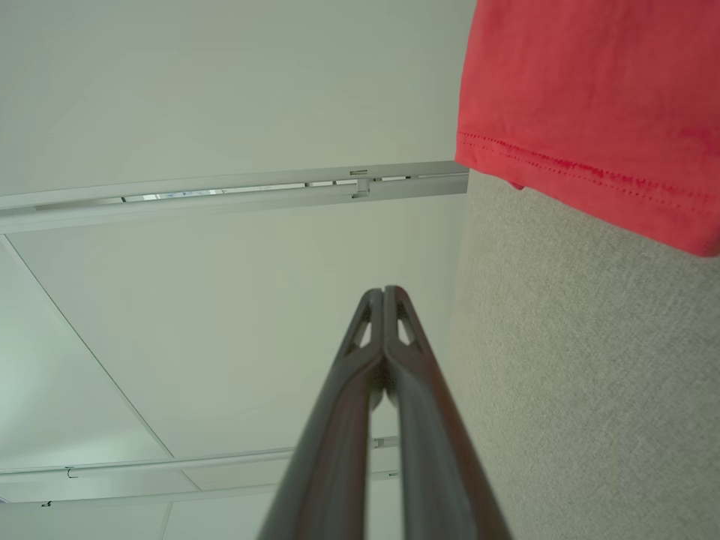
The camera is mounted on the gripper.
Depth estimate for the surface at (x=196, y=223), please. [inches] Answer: Approx. 28.1 inches.
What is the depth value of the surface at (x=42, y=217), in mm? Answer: Approx. 675 millimetres.
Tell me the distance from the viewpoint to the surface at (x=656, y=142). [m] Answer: Approx. 0.109 metres.
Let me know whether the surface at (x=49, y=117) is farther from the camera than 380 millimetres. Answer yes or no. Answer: Yes.
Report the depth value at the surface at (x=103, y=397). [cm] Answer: Approx. 93.6 centimetres.
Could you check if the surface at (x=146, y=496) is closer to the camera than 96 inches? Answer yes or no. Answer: Yes.
